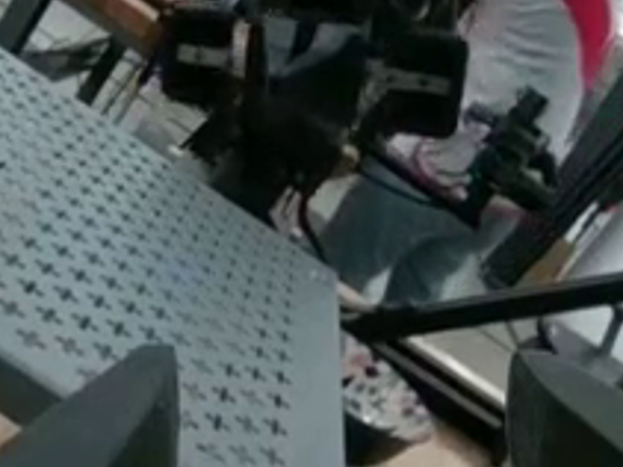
How far is the point at <532, 403> from where the picture was taken (millimetres)?
100
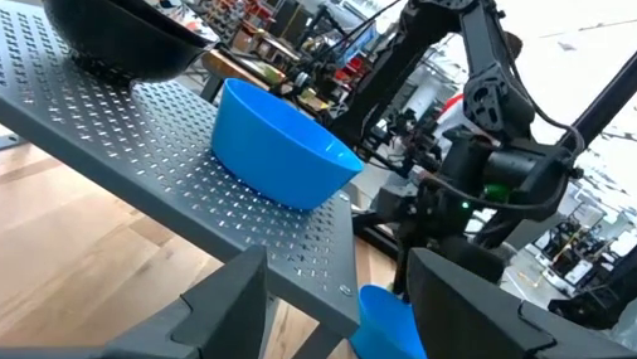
How far is the point at <310, 219> from where the picture was taken (millimetres)?
306
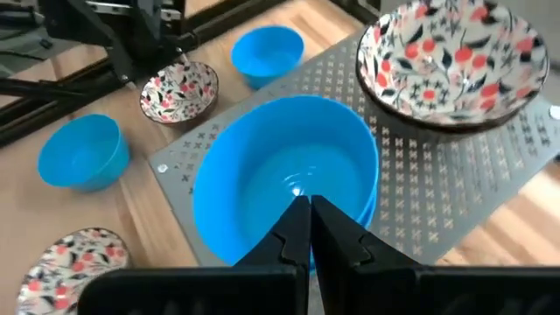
How far is the point at <390, 60> from where the picture was taken (millimetres)?
242
